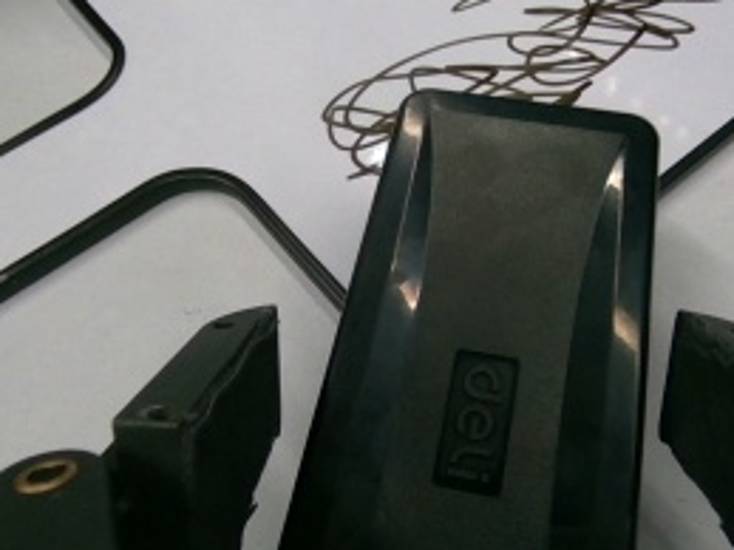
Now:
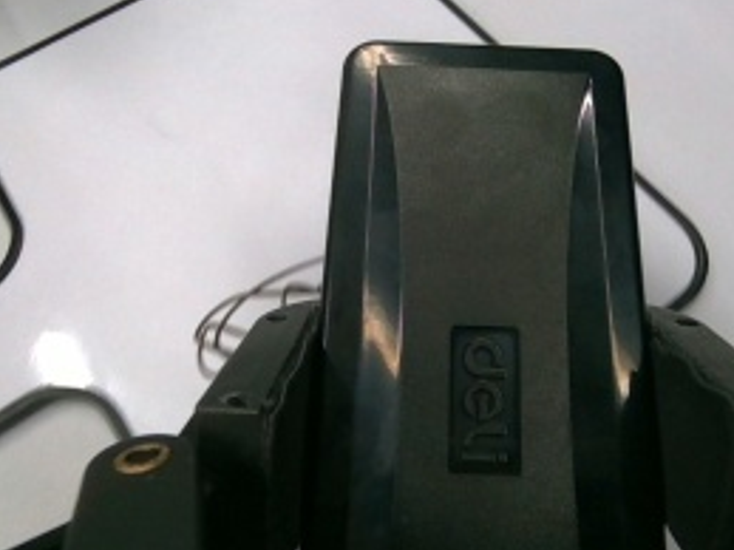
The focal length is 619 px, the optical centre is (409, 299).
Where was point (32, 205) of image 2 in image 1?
[129, 31]
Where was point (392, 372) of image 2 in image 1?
moved
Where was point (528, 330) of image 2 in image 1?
moved
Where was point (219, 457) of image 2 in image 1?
on the gripper
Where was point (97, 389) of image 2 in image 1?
[224, 172]
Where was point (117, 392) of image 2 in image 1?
[245, 175]
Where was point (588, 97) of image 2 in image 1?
moved
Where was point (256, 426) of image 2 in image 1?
on the gripper
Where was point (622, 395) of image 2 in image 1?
moved
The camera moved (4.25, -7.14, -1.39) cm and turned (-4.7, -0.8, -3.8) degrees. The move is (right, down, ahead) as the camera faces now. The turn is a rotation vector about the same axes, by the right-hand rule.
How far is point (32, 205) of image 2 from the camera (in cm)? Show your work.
Same point in image 1: (129, 31)
Lens distortion: small
Corrected for the turn = (129, 31) rotated by (4.7, 0.8, 3.8) degrees = (149, -48)
Disparity in y = -48 - 205 = -253 px
Pixels from centre = -48 - 299 = -347 px
Depth = (focal length * move down - pixels from centre * move ahead) / disparity = (619 * (-7.14) - (-347) * (-1.39)) / (-253) = (-4419.66 - 482.33) / (-253) = -4901.99 / (-253) = 19.4 cm
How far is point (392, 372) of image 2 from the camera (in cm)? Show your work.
Same point in image 1: it moved, so can't triangulate
Depth: about 7.8 cm
